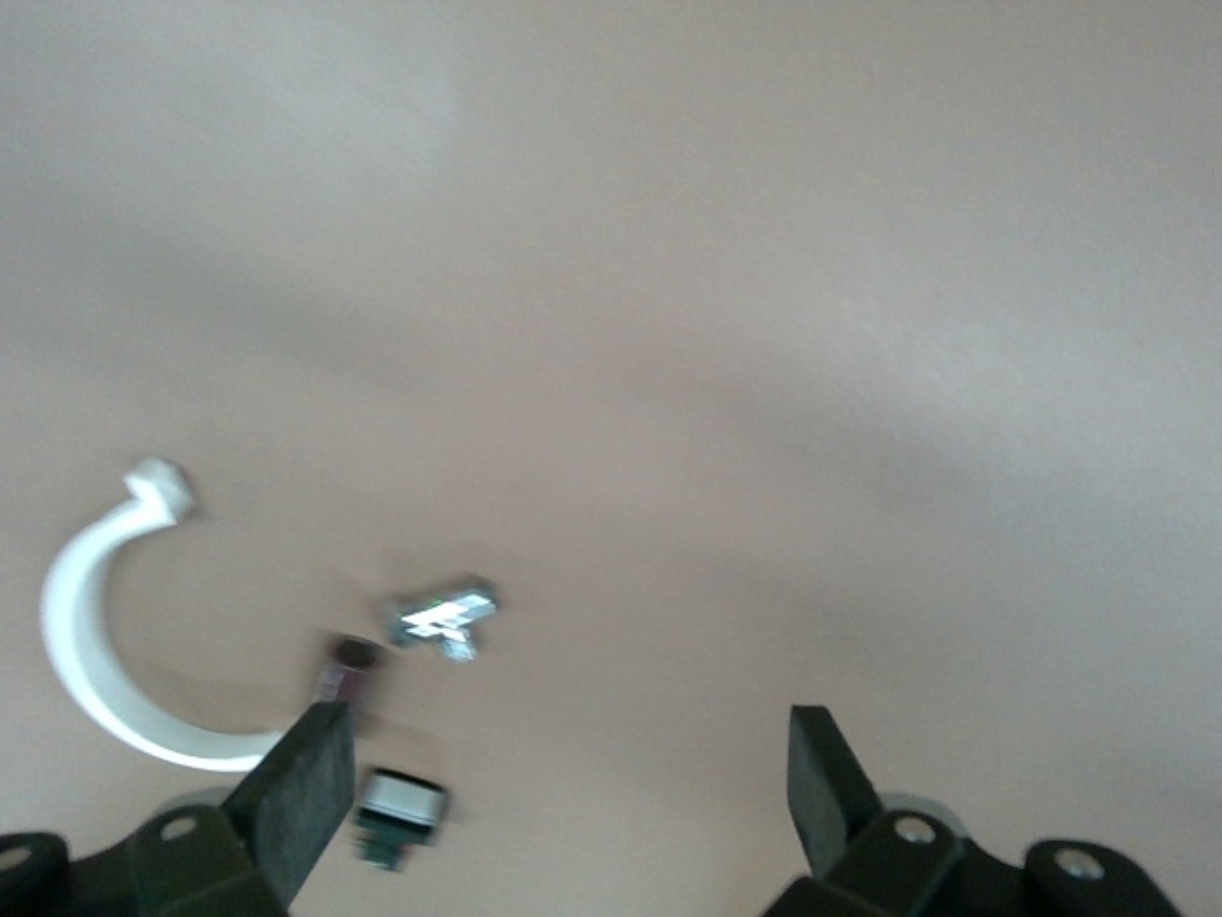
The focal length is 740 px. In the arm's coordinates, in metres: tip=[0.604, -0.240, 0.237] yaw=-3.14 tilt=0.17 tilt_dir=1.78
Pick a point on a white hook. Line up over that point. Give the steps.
White hook: pixel (96, 640)
Spot straight below the gripper: (580, 467)
Offset right in the image ≈ -0.278 m
Offset up in the image ≈ -0.096 m
Image right, in the arm's axes = (cos(yaw), sin(yaw)) = (cos(-3.14), sin(-3.14)) = (-1.000, -0.002)
Image up, in the arm's axes = (-sin(yaw), cos(yaw)) = (0.002, -1.000)
Move = offset right × image right + offset up × image up = -0.278 × (-1.000, -0.002) + (-0.096) × (0.002, -1.000) = (0.278, 0.097) m
New position = tip + move = (0.604, -0.240) + (0.278, 0.097) = (0.882, -0.143) m
Length of the move = √(0.278² + 0.097²) = 0.294 m
Already lined up (within 0.02 m)? 0.294 ≥ 0.02, so no
